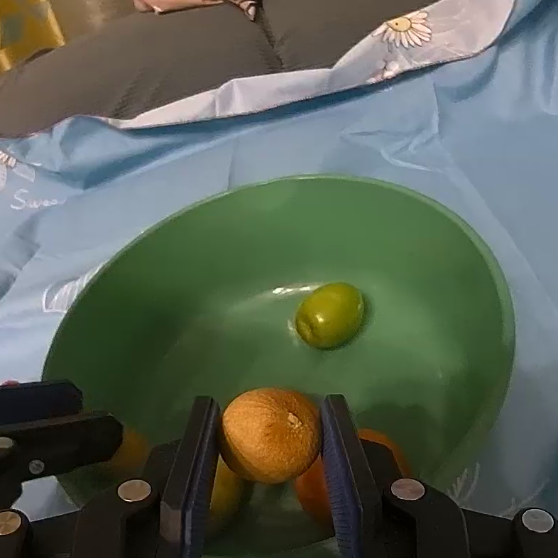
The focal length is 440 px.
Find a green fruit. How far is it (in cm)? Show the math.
Pixel: (330, 315)
Edge pixels: (304, 342), (358, 289)
Span in the image = √((358 − 304)² + (342 − 289)²) = 76 px
Real span ≈ 4.1 cm
Depth = focal length × real span ÷ span in the image = 440 × 4.1 ÷ 76 = 23.7 cm
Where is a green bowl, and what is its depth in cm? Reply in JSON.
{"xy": [166, 320], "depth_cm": 26.0}
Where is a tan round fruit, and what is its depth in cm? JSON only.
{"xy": [270, 433], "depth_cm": 10.5}
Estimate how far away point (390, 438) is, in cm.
19.4
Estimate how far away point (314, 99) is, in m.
0.489
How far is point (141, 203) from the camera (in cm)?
45.4
